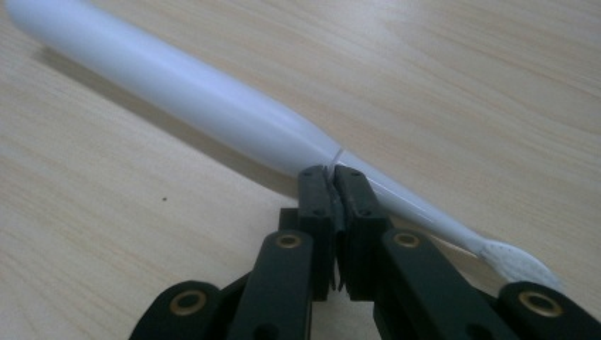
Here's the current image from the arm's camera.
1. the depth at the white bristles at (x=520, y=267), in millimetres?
93
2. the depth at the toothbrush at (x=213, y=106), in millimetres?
98
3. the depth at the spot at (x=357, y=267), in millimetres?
75
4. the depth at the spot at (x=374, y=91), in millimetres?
149
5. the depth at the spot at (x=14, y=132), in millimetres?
130
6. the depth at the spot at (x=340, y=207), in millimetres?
87
